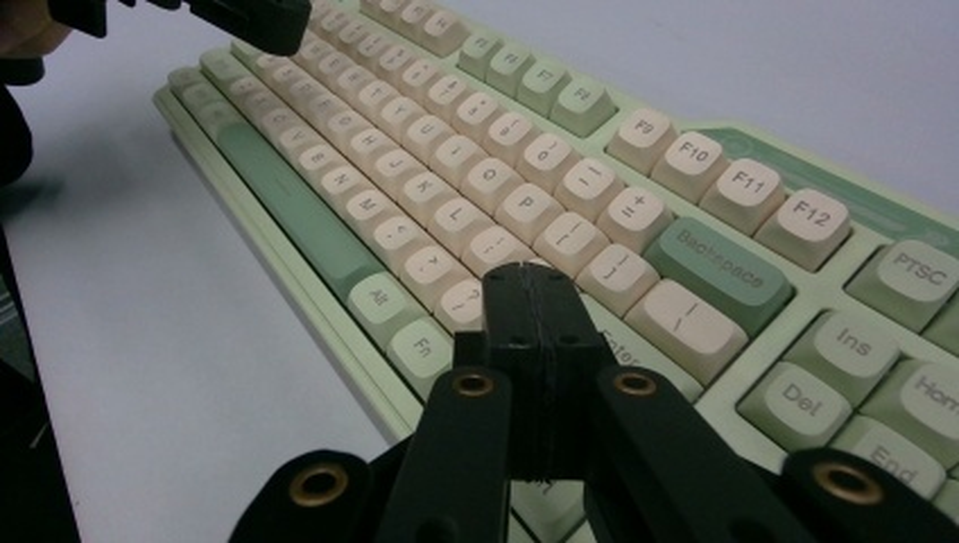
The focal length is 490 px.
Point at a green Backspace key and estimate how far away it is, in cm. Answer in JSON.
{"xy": [718, 272], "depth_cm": 13.2}
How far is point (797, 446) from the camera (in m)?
0.111
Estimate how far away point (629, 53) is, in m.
0.252
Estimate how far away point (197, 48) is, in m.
0.331
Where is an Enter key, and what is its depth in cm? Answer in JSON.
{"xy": [632, 354], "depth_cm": 12.7}
